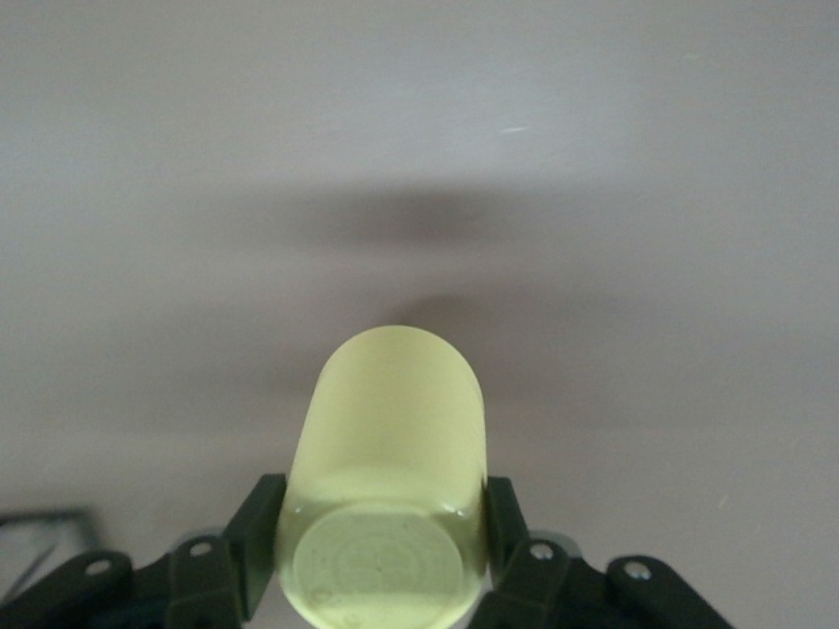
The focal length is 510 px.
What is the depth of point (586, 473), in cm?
30.8
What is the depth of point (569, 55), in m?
0.25
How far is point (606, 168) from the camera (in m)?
0.26
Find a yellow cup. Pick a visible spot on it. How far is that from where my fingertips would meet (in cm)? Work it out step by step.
Where the fingertips would meet: pixel (389, 501), depth ≈ 16.4 cm
Yellow cup: pixel (383, 547), depth ≈ 12.6 cm
Forward = object depth - fingertip depth = 12.6 - 16.4 = -3.8 cm
Right of the fingertips ≈ 0.1 cm
Down from the fingertips ≈ -0.2 cm
Straight-line distance = √(forward² + right² + down²) = √((-3.8)² + 0.1² + (-0.2)²) = 3.8 cm
